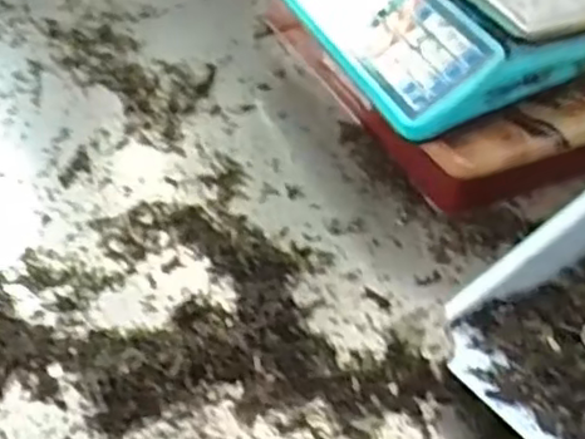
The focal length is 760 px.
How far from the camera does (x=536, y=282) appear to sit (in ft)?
1.874

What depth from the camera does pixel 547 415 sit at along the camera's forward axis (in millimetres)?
504

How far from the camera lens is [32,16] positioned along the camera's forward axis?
888mm

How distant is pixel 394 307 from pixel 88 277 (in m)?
0.252

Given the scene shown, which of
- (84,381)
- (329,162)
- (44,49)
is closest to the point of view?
(84,381)

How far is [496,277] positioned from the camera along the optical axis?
55.5cm

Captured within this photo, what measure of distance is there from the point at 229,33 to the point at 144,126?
7.50 inches

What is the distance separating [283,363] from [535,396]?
0.173 meters

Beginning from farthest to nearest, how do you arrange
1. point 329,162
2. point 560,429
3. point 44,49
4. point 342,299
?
point 44,49 > point 329,162 > point 342,299 > point 560,429

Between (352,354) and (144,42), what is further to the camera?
(144,42)

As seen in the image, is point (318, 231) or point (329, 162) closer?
point (318, 231)

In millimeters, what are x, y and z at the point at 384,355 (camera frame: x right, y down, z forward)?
(68, 103, 582)

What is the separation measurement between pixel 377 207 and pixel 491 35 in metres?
0.167

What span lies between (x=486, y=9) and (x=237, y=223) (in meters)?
0.266

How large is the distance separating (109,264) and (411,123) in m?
0.274

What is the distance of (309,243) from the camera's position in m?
0.662

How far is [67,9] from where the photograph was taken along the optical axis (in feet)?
2.963

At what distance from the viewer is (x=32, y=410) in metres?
0.528

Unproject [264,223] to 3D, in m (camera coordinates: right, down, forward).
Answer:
(-0.026, 0.004, 0.675)

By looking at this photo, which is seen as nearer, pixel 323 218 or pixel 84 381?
pixel 84 381

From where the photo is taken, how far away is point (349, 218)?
68.5cm

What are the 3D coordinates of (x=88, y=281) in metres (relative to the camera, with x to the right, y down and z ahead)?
(-0.170, 0.052, 0.620)

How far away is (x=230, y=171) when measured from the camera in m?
0.726
